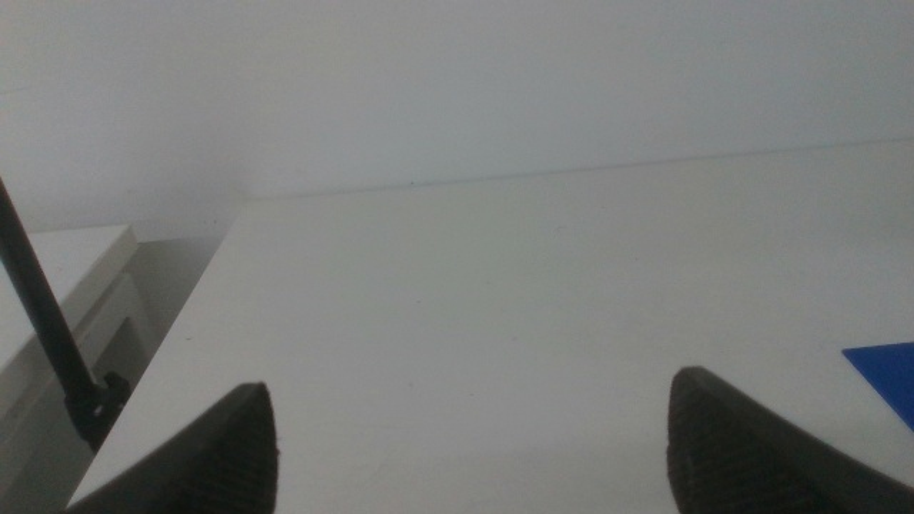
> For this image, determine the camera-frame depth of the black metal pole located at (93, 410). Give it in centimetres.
44.2 centimetres.
